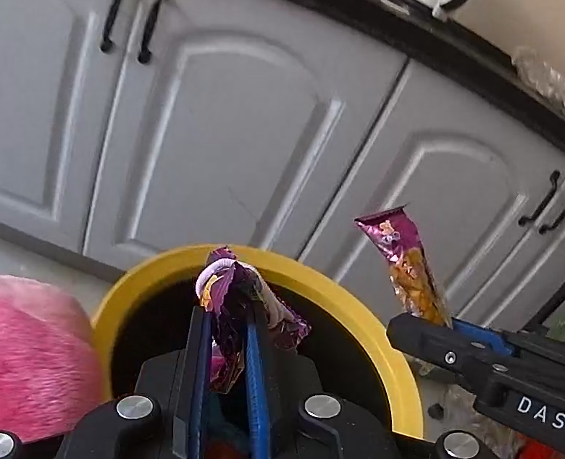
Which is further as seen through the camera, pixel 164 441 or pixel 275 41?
pixel 275 41

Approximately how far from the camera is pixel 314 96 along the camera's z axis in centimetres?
64.7

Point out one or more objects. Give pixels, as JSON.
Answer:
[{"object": "round yellow-rimmed trash bin", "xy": [397, 358]}]

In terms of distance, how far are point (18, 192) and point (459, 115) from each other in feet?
2.652

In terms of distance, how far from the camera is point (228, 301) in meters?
0.125

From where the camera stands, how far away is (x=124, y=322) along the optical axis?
31.0 cm

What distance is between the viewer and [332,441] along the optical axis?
7.5cm

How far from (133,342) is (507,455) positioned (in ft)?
2.852

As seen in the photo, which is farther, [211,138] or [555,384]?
[211,138]

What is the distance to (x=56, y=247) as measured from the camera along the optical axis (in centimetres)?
85.5

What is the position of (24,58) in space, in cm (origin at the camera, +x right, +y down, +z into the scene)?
(-41.2, -28.0, 59.7)

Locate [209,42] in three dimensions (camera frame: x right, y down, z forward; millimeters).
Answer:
(-100, -270, 597)

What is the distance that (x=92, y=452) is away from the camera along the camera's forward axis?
0.063 m

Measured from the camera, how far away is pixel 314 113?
66.2cm

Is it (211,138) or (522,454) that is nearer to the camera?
(211,138)

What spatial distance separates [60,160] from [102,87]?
0.560ft

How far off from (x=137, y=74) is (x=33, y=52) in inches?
7.24

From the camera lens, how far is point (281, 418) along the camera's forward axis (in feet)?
0.267
